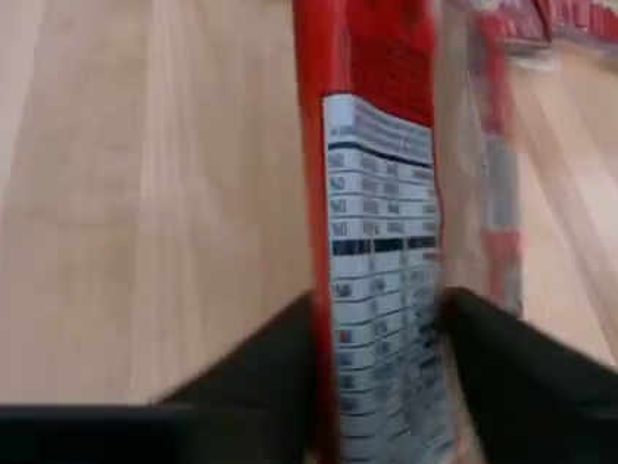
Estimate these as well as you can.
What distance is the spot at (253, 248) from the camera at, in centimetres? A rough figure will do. 20 centimetres, roughly.
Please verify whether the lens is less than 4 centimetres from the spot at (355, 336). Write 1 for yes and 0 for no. 0
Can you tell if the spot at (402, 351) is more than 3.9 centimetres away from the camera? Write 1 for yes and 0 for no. 1
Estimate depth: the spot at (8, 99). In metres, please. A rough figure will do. 0.21 metres.
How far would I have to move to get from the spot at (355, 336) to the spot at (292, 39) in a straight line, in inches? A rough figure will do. roughly 9 inches
